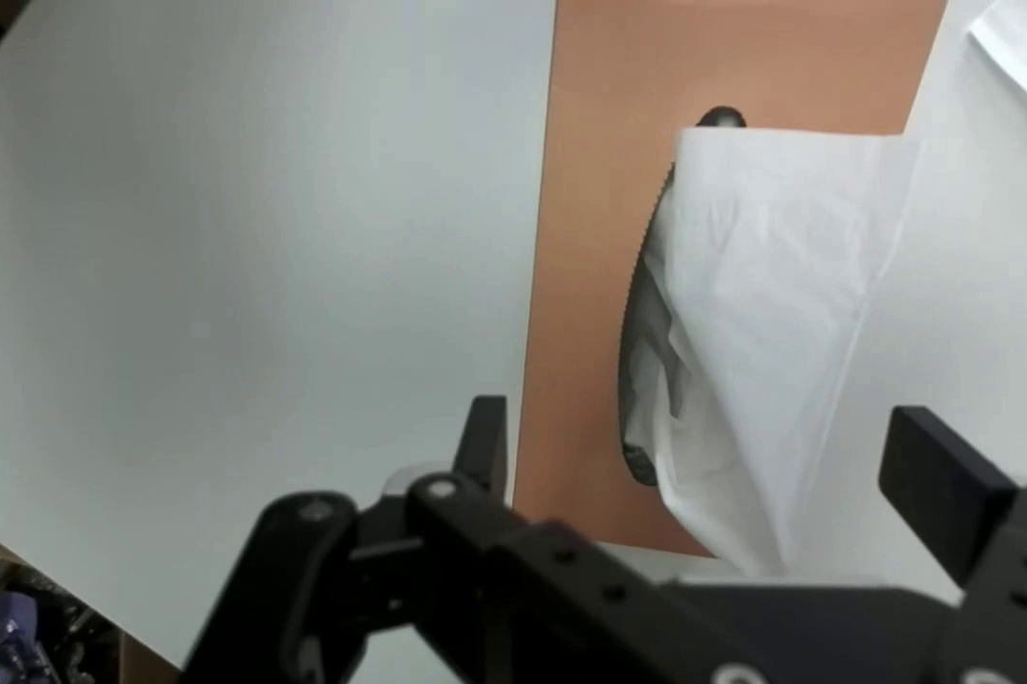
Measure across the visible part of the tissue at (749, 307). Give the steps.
Real size ≈ 10.6 cm
Edge pixels: (678, 520), (808, 132)
Size in pixels = √((808 - 678)² + (520 - 132)²) = 409 px
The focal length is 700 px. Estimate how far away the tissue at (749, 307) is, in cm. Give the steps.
Depth = focal length · real size / size in pixels = 700 · 10.6 / 409 = 18.1 cm
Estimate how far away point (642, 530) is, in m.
0.319
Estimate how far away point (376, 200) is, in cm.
39.4
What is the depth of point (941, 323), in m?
0.396
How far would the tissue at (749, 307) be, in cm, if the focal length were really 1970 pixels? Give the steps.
Depth = focal length · real size / size in pixels = 1970 · 10.6 / 409 = 51.1 cm
